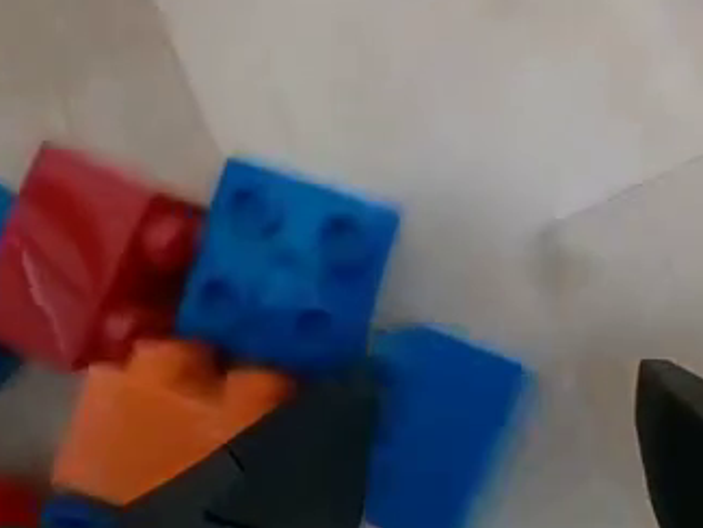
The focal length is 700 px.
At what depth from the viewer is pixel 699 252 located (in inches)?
5.21

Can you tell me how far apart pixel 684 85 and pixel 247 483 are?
0.117m

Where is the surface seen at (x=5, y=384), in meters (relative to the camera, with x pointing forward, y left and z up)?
(0.150, 0.069, -0.024)

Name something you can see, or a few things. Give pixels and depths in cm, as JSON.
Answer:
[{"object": "small blue block", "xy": [440, 440], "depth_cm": 10.9}, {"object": "blue four-stud block", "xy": [290, 262], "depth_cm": 12.2}]

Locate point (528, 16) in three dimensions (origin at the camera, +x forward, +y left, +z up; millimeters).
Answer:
(138, -36, 50)

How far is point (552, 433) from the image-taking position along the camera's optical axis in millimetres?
135

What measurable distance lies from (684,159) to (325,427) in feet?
0.317

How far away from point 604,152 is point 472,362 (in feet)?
0.183

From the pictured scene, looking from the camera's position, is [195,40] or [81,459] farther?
[195,40]

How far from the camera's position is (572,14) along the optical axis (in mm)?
137

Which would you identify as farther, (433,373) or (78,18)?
(78,18)

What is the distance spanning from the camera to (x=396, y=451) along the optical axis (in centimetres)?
10.9

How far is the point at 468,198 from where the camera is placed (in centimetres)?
13.9

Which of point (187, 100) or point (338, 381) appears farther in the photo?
point (187, 100)

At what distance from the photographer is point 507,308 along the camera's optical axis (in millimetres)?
137

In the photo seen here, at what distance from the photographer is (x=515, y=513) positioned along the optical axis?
0.136m

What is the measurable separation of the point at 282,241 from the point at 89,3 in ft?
0.230

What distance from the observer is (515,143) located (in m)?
0.137
